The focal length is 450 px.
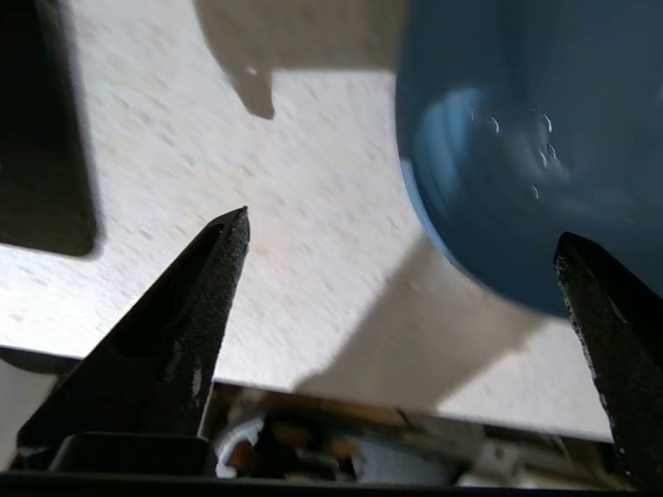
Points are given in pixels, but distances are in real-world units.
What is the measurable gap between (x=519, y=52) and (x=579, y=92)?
28mm

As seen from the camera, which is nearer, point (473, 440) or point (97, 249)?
point (97, 249)

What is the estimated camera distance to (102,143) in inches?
6.34

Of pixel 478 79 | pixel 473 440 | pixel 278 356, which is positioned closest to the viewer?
pixel 478 79

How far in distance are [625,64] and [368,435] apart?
35.0 centimetres

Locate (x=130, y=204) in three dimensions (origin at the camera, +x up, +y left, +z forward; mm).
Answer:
(17, 78, 181)

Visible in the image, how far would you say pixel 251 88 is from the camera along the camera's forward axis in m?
0.144

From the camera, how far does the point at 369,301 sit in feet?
0.726

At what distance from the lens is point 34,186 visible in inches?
6.70

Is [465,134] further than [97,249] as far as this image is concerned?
No

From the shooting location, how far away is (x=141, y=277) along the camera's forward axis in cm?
21.1

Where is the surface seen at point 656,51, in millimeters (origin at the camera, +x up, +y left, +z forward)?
(61, -100, 131)

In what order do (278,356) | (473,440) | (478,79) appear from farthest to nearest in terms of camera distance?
(473,440)
(278,356)
(478,79)

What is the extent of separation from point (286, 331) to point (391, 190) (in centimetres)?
10.6

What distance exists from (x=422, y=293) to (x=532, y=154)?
85 millimetres

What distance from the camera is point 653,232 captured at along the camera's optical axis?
178 millimetres

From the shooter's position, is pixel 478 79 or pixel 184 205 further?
pixel 184 205

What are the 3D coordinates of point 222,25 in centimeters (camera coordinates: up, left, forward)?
(6.4, 3.1, 13.1)

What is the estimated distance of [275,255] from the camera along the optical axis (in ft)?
0.651

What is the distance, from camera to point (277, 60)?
0.452ft

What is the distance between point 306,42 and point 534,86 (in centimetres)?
7.3

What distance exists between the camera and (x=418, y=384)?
0.277 metres

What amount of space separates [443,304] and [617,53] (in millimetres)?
129
